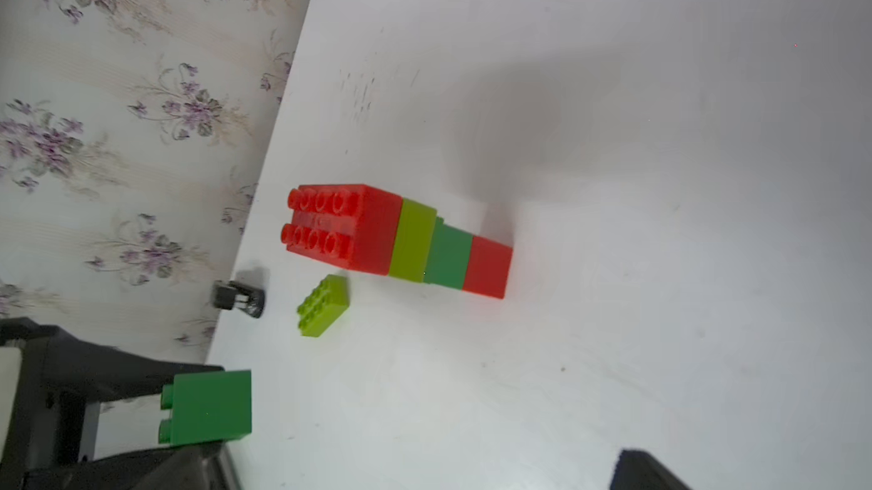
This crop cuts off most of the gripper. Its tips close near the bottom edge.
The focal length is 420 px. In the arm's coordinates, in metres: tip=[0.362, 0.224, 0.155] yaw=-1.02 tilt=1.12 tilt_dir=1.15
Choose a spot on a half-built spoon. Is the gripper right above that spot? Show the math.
Half-built spoon: at (397, 242)
Spot straight below the gripper: (667, 446)
Error right in the image ~ -0.052 m
Error up in the image ~ 0.076 m
Image right, in the arm's axes = (cos(yaw), sin(yaw)) = (cos(-1.02), sin(-1.02)) = (0.523, -0.852)
Image up, in the arm's axes = (-sin(yaw), cos(yaw)) = (0.852, 0.523)
Move = error right * image right + error up * image up = -0.052 * (0.523, -0.852) + 0.076 * (0.852, 0.523) = (0.038, 0.084) m
New position = tip + move = (0.362, 0.224) + (0.038, 0.084) = (0.400, 0.308) m
Length of the move = sqrt(0.038**2 + 0.084**2) = 0.092 m
Lined up (within 0.02 m)? 0.092 >= 0.02, so no
